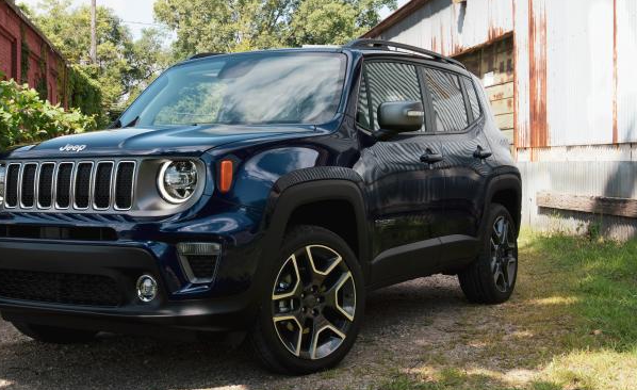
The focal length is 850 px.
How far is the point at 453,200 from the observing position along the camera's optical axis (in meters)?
6.32

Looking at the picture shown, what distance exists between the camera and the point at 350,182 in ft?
16.5

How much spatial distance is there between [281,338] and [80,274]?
1137mm

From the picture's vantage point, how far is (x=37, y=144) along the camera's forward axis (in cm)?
500

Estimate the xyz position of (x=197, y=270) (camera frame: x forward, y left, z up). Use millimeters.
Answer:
(4228, 600, -372)

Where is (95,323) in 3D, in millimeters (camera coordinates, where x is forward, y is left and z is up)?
(4355, 1146, -660)

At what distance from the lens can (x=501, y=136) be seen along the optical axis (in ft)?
24.4

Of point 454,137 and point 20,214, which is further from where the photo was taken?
point 454,137

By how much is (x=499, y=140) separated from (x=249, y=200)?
11.7 ft

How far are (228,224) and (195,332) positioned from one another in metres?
0.57

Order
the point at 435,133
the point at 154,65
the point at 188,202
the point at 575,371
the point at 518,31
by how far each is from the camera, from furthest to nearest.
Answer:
the point at 154,65
the point at 518,31
the point at 435,133
the point at 575,371
the point at 188,202

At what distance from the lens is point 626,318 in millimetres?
6366

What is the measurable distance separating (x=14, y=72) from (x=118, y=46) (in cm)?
5107

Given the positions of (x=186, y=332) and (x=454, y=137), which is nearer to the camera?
(x=186, y=332)

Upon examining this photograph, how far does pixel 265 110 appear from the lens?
17.6 feet

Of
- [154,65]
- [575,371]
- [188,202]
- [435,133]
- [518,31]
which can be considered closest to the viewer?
[188,202]

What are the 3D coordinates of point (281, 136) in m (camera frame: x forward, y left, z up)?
(4.70, 0.20, 0.32)

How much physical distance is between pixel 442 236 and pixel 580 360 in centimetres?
133

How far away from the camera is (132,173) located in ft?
14.2

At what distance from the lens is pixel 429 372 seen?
503 cm

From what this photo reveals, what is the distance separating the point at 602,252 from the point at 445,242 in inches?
159

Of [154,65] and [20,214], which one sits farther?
[154,65]

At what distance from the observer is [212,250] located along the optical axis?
13.8 feet
